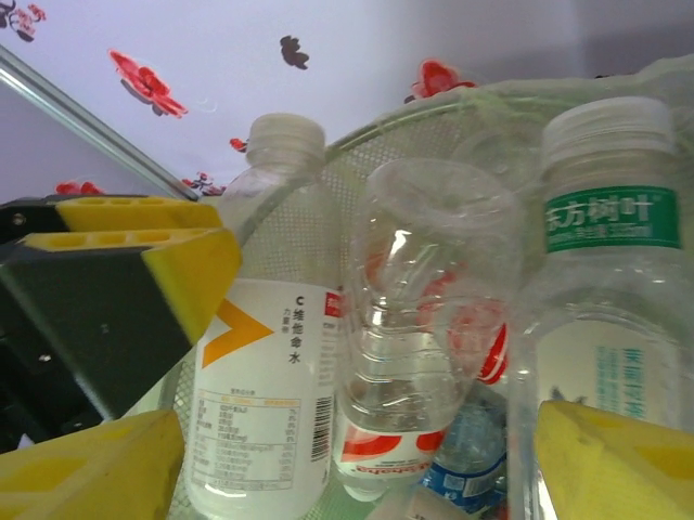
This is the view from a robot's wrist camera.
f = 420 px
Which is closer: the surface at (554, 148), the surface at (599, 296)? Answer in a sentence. Depth-wise, of the surface at (554, 148) and the surface at (599, 296), the nearer is the surface at (599, 296).
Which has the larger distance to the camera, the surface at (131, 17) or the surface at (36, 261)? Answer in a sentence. For the surface at (131, 17) versus the surface at (36, 261), the deeper object is the surface at (131, 17).
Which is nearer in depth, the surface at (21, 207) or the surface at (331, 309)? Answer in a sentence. In this photo, of the surface at (21, 207) and the surface at (331, 309), the one closer to the camera is the surface at (21, 207).
